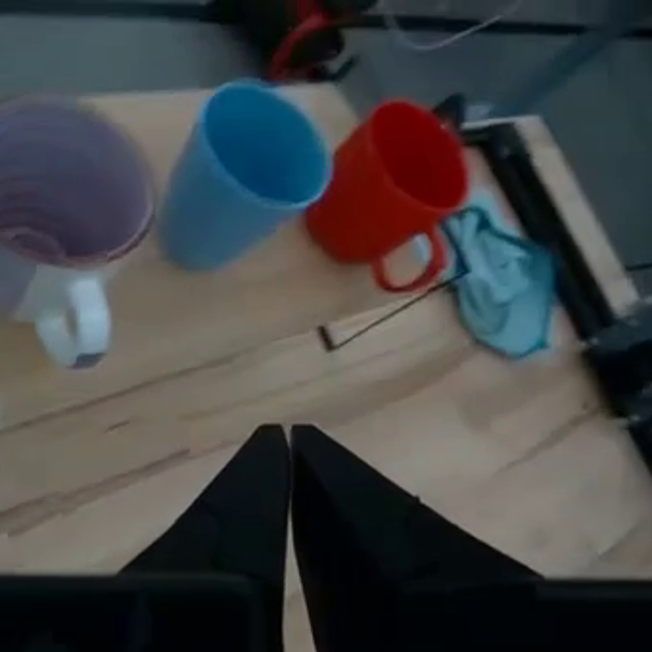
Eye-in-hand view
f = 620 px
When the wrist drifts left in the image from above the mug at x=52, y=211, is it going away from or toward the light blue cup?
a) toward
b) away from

b

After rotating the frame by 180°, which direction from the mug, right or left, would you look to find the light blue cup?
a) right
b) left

b

